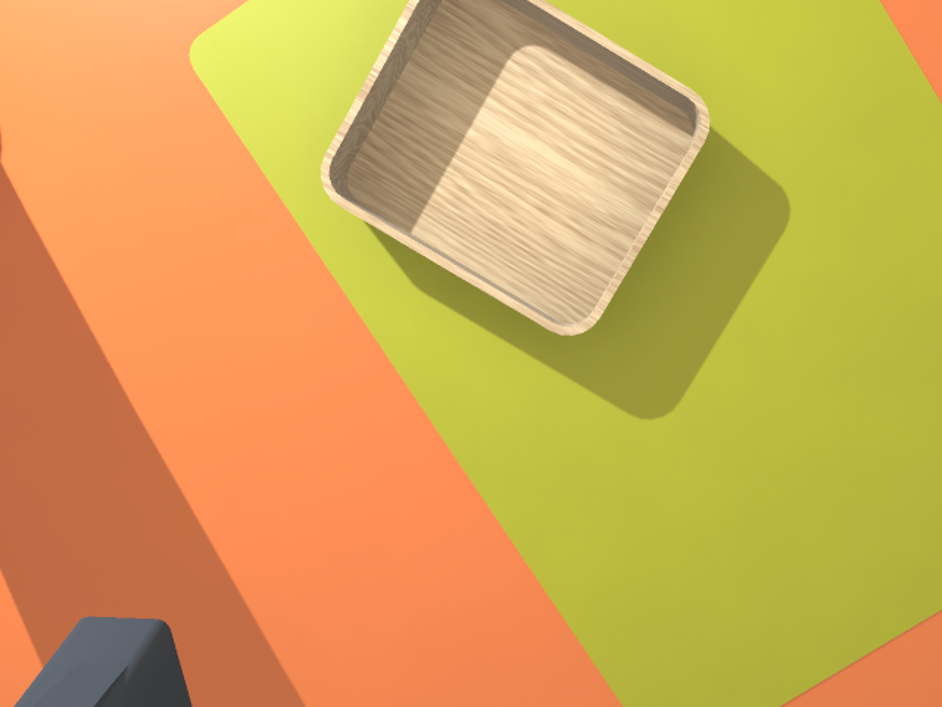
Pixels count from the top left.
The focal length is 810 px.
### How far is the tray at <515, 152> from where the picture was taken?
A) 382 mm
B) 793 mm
A) 382 mm

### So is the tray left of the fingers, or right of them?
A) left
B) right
A) left

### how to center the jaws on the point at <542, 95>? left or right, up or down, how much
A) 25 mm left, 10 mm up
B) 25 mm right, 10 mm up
A) 25 mm left, 10 mm up

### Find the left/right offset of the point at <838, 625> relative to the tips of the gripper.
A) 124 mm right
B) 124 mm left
A) 124 mm right

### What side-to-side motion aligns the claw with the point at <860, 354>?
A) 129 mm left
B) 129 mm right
B) 129 mm right

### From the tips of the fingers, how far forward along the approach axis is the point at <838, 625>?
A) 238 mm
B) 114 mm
A) 238 mm

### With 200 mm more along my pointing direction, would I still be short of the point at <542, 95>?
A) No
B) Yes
B) Yes

